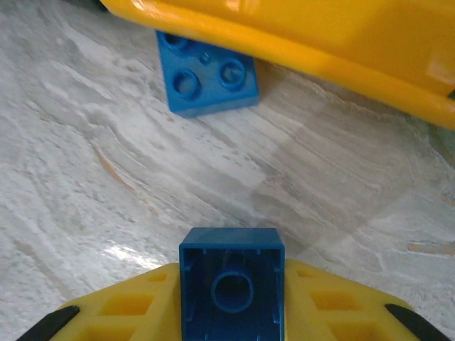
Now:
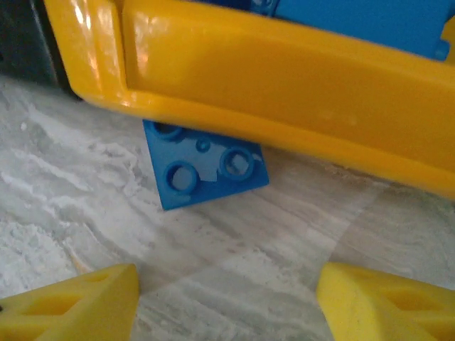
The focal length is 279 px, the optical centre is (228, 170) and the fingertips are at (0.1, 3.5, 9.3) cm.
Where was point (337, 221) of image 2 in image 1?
[320, 139]
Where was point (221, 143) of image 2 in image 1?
[220, 56]
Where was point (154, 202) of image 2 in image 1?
[165, 112]
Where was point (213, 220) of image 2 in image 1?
[213, 130]
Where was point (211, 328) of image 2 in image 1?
[205, 218]
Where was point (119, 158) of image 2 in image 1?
[137, 73]
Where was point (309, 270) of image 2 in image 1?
[291, 178]
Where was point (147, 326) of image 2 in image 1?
[155, 211]
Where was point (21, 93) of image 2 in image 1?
[56, 10]
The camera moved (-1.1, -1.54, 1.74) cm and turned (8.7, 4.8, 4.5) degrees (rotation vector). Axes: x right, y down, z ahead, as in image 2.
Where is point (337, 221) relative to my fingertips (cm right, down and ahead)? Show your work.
In image 1: (320, 139)
Lens distortion: small
Corrected for the turn = (320, 139) rotated by (-8.7, -4.8, -4.5) degrees = (293, 176)
Parallax in y = 176 − 221 = -45 px
Pixels from centre = 176 − 170 = 6 px
Depth = (focal length × move down − pixels from centre × move ahead) / parallax = (279 × (-1.54) − 6 × 1.74) / (-45) = (-429.66 − 10.44) / (-45) = -440.1 / (-45) = 9.8 cm
Right of the camera = (x − centre x) × depth / focal length = (337 − 228) × 9.8 / 279 = 3.8 cm
Down from the camera = (y − centre y) × depth / focal length = (221 − 170) × 9.8 / 279 = 1.8 cm
Offset = (right, down, depth) − fingertips = (3.8, 1.8, 9.8) − (0.1, 3.5, 9.3) = (3.7, -1.7, 0.5) cm
Is that point where the fingertips would close? maybe
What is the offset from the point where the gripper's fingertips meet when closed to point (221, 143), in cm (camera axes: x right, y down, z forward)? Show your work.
In image 1: (220, 56)
Lens distortion: small
Corrected for the turn = (220, 56) rotated by (-8.7, -4.8, -4.5) degrees = (190, 104)
Parallax in y = 104 − 143 = -39 px
Pixels from centre = 104 − 170 = -66 px
Depth = (focal length × move down − pixels from centre × move ahead) / parallax = (279 × (-1.54) − (-66) × 1.74) / (-39) = (-429.66 − (-114.84)) / (-39) = -314.82 / (-39) = 8.1 cm
Right of the camera = (x − centre x) × depth / focal length = (221 − 228) × 8.1 / 279 = -0.2 cm
Down from the camera = (y − centre y) × depth / focal length = (143 − 170) × 8.1 / 279 = -0.8 cm
Offset = (right, down, depth) − fingertips = (-0.2, -0.8, 8.1) − (0.1, 3.5, 9.3) = (-0.3, -4.3, -1.2) cm
Is that point where the fingertips would close? no
